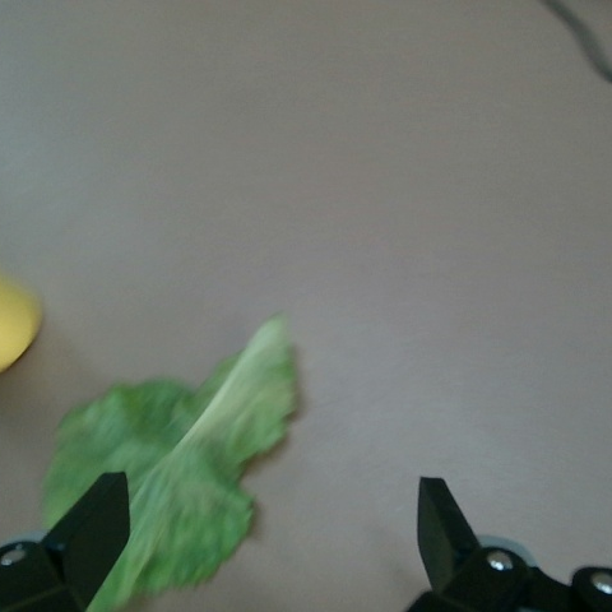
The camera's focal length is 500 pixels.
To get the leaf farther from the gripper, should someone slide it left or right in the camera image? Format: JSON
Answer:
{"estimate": "left"}
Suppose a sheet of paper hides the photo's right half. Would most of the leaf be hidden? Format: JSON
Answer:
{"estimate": "no"}
